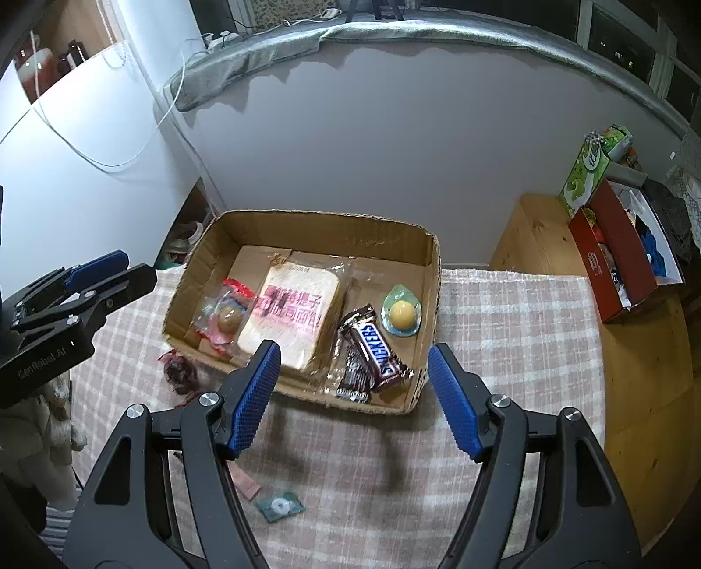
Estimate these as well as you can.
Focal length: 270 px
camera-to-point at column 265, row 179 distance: 72.7 centimetres
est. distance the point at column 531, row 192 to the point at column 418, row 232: 64.7 centimetres
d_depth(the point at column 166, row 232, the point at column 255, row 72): 16.0 centimetres
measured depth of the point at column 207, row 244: 29.1 centimetres
